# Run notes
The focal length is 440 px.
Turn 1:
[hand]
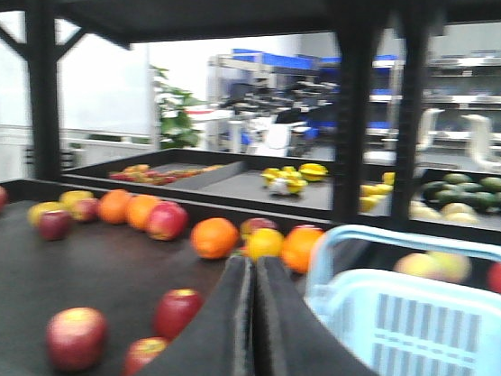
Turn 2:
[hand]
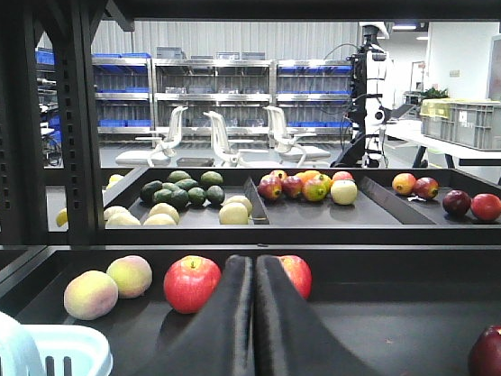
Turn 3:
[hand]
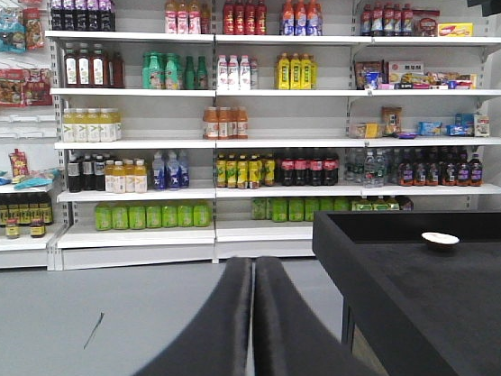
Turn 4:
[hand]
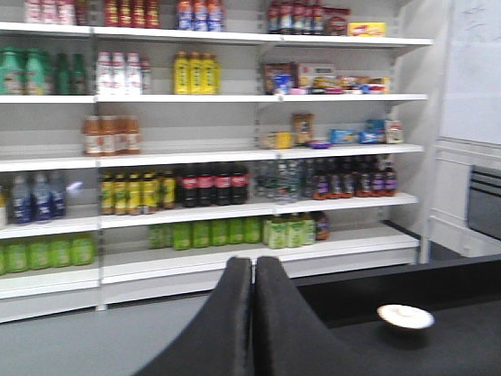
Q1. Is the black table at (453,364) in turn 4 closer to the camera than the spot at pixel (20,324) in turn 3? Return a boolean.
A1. True

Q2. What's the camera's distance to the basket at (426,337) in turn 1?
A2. 507 mm.

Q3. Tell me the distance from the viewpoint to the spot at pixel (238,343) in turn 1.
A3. 77 mm.

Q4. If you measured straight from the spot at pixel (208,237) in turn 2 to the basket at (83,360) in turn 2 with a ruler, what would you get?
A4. 548 mm.

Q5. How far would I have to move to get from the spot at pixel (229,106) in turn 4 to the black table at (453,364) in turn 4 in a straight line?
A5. 2052 mm.

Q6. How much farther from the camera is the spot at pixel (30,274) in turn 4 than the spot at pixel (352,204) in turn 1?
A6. 1136 mm.

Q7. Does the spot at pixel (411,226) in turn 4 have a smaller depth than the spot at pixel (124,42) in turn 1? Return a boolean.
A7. False

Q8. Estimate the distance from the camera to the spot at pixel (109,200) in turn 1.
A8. 1199 mm.

